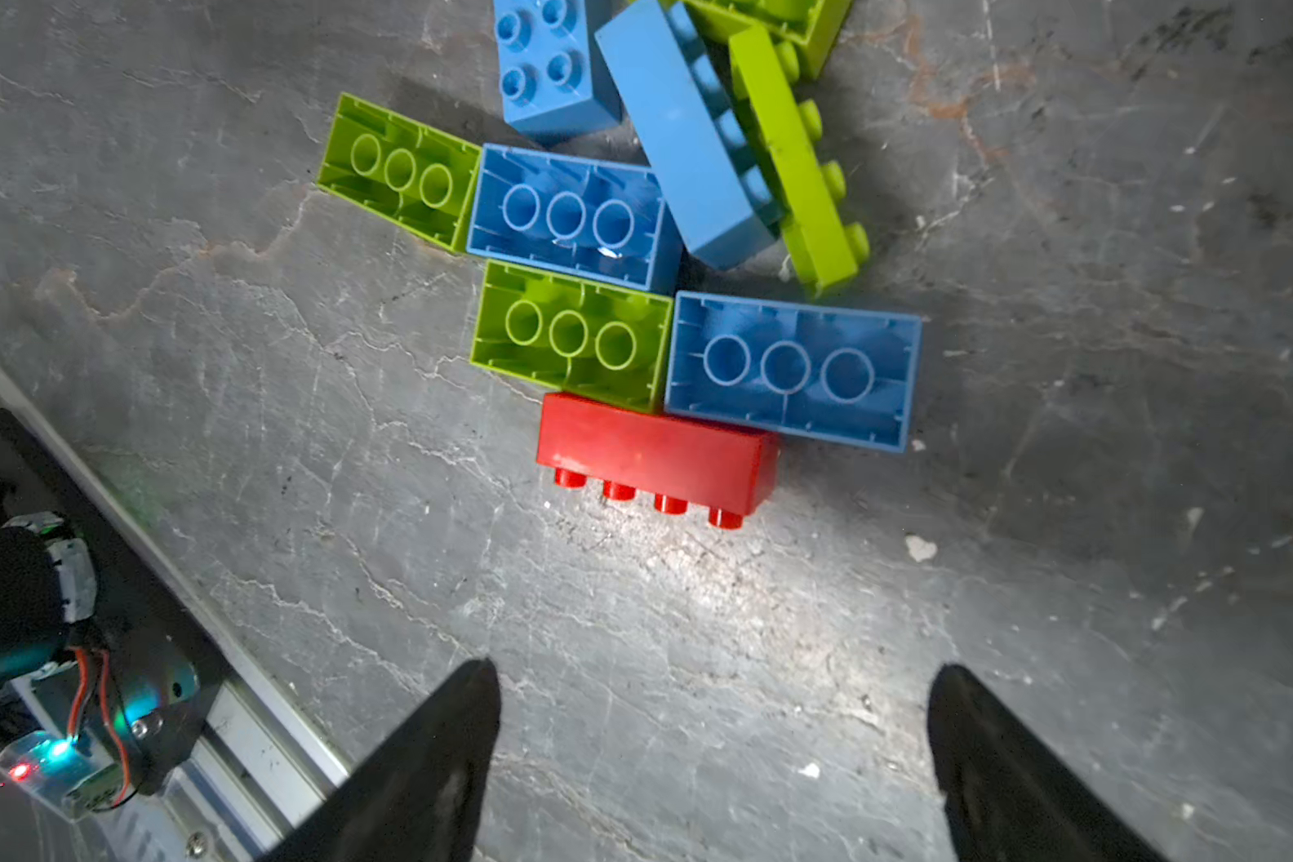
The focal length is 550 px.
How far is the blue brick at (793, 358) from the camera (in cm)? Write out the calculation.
True size ≈ 3.3 cm
Edge pixels: (786, 431), (800, 304)
Size in pixels = √((800 − 786)² + (431 − 304)²) = 128 px
Distance = focal length × true size / size in pixels = 550 × 3.3 / 128 = 14.2 cm
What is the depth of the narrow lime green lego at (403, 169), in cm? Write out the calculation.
True size ≈ 3.2 cm
Edge pixels: (384, 218), (422, 125)
Size in pixels = √((422 − 384)² + (218 − 125)²) = 100 px
Distance = focal length × true size / size in pixels = 550 × 3.2 / 100 = 17.6 cm
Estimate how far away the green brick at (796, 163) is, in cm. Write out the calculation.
True size ≈ 6.4 cm
Edge pixels: (746, 30), (843, 285)
Size in pixels = √((843 − 746)² + (285 − 30)²) = 273 px
Distance = focal length × true size / size in pixels = 550 × 6.4 / 273 = 12.9 cm
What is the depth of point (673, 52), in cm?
14.2
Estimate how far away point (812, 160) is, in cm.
13.3
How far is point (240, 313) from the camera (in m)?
0.234
